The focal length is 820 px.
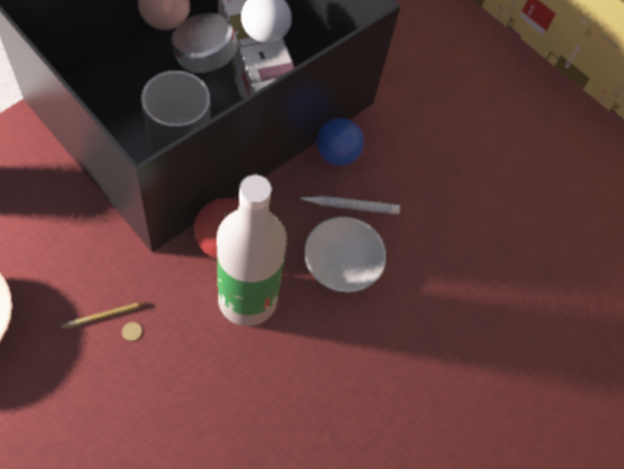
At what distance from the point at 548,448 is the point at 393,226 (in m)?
0.359

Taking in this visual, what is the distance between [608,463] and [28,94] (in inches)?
35.67

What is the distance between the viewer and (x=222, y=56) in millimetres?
1102

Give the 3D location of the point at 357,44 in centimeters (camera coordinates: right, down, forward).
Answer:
(5.8, -24.2, 104.1)

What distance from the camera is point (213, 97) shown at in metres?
1.212

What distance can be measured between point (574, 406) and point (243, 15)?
0.679 metres

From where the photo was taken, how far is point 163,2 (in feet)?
3.596

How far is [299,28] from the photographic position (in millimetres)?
1275

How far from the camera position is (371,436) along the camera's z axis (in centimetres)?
102.3

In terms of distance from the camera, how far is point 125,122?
1.180 metres

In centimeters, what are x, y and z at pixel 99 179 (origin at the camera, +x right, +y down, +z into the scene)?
(-27.6, -7.1, 109.3)

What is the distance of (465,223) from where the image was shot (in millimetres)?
1164

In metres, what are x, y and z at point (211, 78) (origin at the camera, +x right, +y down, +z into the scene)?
(-0.148, -0.231, 1.226)

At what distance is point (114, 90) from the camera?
47.28 inches

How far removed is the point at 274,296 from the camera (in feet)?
3.346
